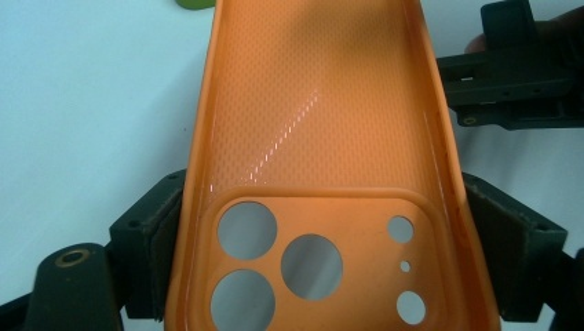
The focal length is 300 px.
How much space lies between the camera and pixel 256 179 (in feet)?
0.259

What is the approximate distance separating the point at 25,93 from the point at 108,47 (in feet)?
0.182

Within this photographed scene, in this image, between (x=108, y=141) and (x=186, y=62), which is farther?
(x=186, y=62)

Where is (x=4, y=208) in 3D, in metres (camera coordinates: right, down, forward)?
(-0.153, 0.023, 0.158)

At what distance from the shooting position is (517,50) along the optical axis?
0.389ft

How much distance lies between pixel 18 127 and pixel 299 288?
18.6cm

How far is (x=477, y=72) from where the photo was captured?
12.2cm

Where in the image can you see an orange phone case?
(324, 130)

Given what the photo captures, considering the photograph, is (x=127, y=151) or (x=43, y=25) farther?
(x=43, y=25)

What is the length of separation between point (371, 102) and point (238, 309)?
11.8cm

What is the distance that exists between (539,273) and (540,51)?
10.0 cm

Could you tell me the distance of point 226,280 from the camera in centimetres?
15.1

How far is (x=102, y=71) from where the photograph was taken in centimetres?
18.9

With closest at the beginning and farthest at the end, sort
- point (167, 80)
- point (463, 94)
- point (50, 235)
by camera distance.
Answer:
1. point (463, 94)
2. point (50, 235)
3. point (167, 80)

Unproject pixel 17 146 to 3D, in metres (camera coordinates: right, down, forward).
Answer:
(-0.158, -0.011, 0.170)

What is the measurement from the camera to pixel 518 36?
133mm

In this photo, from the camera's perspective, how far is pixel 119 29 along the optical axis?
200 millimetres

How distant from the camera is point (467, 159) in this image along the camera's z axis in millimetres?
181
